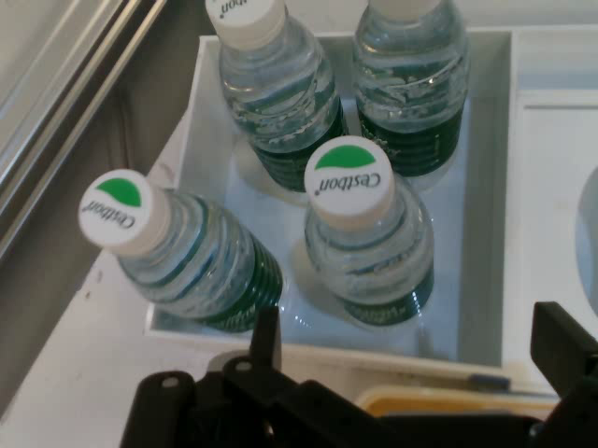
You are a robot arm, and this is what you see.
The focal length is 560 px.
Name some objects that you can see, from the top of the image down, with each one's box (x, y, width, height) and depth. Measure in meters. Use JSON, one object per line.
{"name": "clear plastic water bottle", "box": [206, 0, 142, 191], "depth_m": 0.272}
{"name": "clear plastic water bottle", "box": [353, 0, 117, 189], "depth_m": 0.261}
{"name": "white plastic tray", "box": [147, 28, 451, 363], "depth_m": 0.301}
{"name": "clear plastic water bottle", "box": [306, 136, 128, 191], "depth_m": 0.225}
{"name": "clear plastic water bottle", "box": [78, 170, 205, 162], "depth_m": 0.249}

